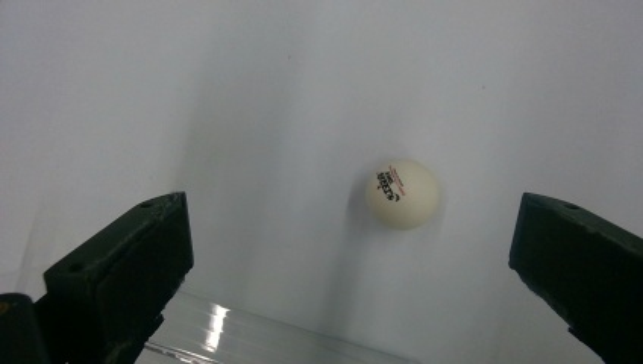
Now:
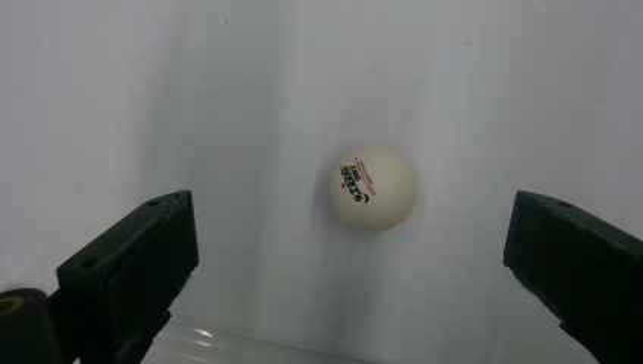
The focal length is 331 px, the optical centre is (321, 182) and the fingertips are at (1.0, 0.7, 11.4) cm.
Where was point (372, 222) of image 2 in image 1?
[399, 219]
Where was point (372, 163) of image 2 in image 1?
[403, 171]
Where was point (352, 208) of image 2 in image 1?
[384, 205]
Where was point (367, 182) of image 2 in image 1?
[398, 185]
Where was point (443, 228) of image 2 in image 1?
[458, 237]
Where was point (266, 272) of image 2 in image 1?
[292, 261]
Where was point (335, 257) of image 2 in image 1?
[360, 254]
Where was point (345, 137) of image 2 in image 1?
[379, 153]
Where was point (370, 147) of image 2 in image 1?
[402, 161]
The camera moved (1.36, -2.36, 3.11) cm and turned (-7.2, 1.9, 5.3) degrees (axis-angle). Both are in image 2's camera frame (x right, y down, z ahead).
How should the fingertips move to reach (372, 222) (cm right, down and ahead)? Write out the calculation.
In image 1: (399, 219)
Lens distortion: small
Without the rotation = (399, 219) rotated by (7.2, -1.9, -5.3) degrees = (388, 170)
Disparity in y = 170 - 222 = -52 px
Pixels from centre = 170 - 182 = -12 px
Depth = (focal length * move down - pixels from centre * move ahead) / disparity = (331 * (-2.36) - (-12) * 3.11) / (-52) = (-781.16 - (-37.32)) / (-52) = -743.84 / (-52) = 14.3 cm
Right of the camera = (x - centre x) * depth / focal length = (372 - 321) * 14.3 / 331 = 2.2 cm
Down from the camera = (y - centre y) * depth / focal length = (222 - 182) * 14.3 / 331 = 1.7 cm
Offset = (right, down, depth) - fingertips = (2.2, 1.7, 14.3) - (1.0, 0.7, 11.4) = (1.2, 1.0, 2.9) cm
Between the fingers? no
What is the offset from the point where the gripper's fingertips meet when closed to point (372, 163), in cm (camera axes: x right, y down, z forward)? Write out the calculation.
In image 1: (403, 171)
Lens distortion: small
Without the rotation = (403, 171) rotated by (7.2, -1.9, -5.3) degrees = (389, 122)
Disparity in y = 122 - 163 = -41 px
Pixels from centre = 122 - 182 = -60 px
Depth = (focal length * move down - pixels from centre * move ahead) / disparity = (331 * (-2.36) - (-60) * 3.11) / (-41) = (-781.16 - (-186.6)) / (-41) = -594.56 / (-41) = 14.5 cm
Right of the camera = (x - centre x) * depth / focal length = (372 - 321) * 14.5 / 331 = 2.2 cm
Down from the camera = (y - centre y) * depth / focal length = (163 - 182) * 14.5 / 331 = -0.8 cm
Offset = (right, down, depth) - fingertips = (2.2, -0.8, 14.5) - (1.0, 0.7, 11.4) = (1.2, -1.5, 3.1) cm
Between the fingers? no
